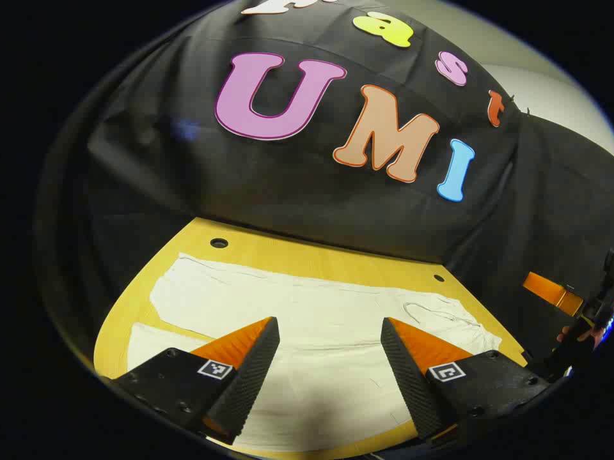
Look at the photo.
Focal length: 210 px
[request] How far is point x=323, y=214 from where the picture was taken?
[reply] 63.6 cm
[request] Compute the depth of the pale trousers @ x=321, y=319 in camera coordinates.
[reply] 36.7 cm
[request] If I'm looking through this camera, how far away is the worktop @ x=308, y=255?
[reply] 60.3 cm
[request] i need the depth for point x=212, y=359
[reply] 7.6 cm
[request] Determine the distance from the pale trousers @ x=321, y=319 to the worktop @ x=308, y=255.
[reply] 26.2 cm
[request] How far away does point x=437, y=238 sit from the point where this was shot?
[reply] 69.5 cm
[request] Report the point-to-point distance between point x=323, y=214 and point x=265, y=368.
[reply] 56.7 cm
